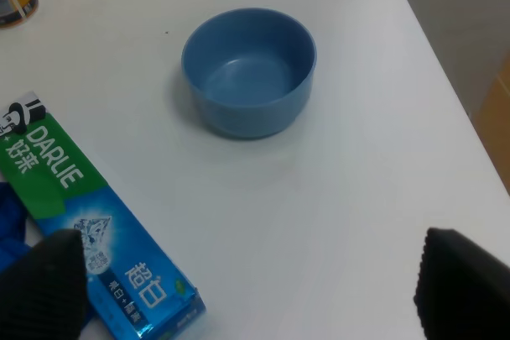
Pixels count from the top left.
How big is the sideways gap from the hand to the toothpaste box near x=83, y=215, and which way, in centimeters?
11.5 cm to the left or so.
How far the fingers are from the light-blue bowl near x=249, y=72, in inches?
15.3 in away.
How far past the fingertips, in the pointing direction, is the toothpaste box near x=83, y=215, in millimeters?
The toothpaste box near x=83, y=215: 236 mm.
